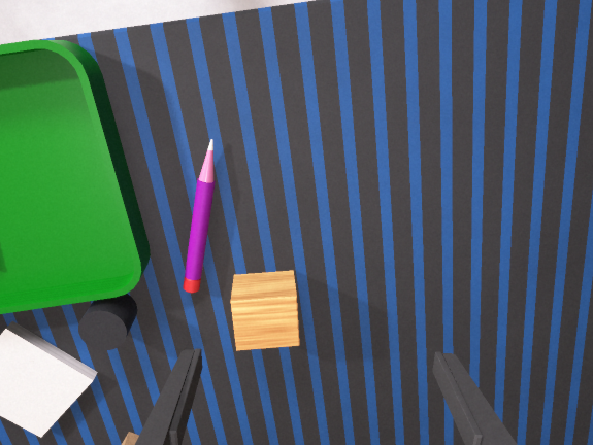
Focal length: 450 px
### Give me the range from the camera to the pen seen at (200, 224). Answer in cm.
26.0 cm

### Camera-to-tile seen at (27, 380) range (cm)?
29.4 cm

### How much larger is the depth of the point at (349, 426) than that of the point at (435, 202) (cm)?
6.2 cm

### How far back from the lens is the cylinder seen at (107, 322) (cm)?
26.4 cm

### How far apart, point to point, are the cylinder seen at (107, 322) and the point at (187, 223) (cm)?
7.4 cm

### Of the point at (206, 317) and the point at (292, 134), which one is farther from the camera?
the point at (206, 317)

### The point at (145, 324) or the point at (285, 110): which one is farther away from the camera?
the point at (145, 324)

